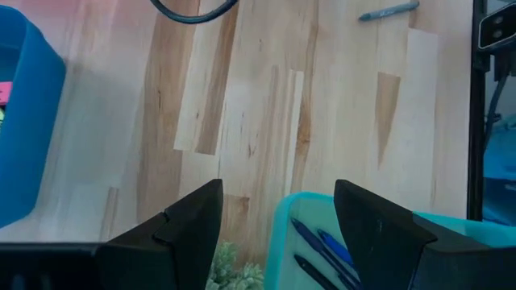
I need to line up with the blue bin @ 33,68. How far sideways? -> 20.0 cm left
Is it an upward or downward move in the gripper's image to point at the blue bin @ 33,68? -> up
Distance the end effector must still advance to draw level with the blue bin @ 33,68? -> about 12.9 cm
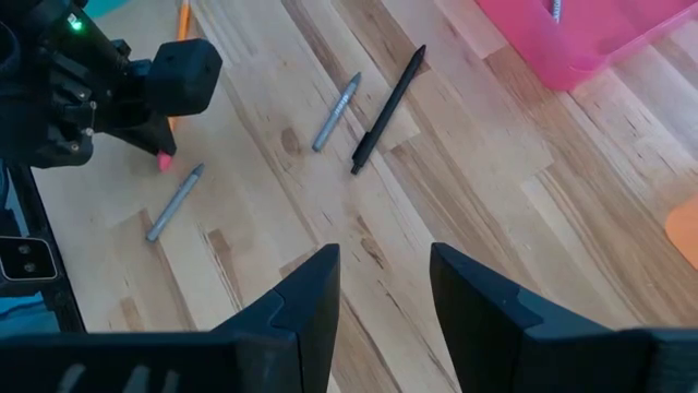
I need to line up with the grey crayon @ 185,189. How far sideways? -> 17.6 cm left
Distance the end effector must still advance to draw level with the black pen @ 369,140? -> about 23.1 cm
